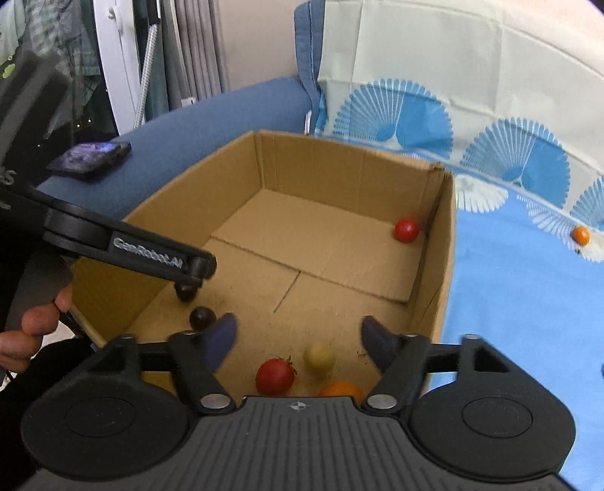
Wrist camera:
From the image, the width of the small red fruit @ (x=407, y=230) is estimated at 3.3 centimeters.
Between the blue patterned sheet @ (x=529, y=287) and the red tomato @ (x=275, y=376), the distance is 36.9 centimeters.
Measured point to point, the yellow fruit @ (x=319, y=357) and the small red fruit @ (x=407, y=230) are 20.2 centimeters apart.
The red tomato has a depth from the camera of 20.9 centimeters.
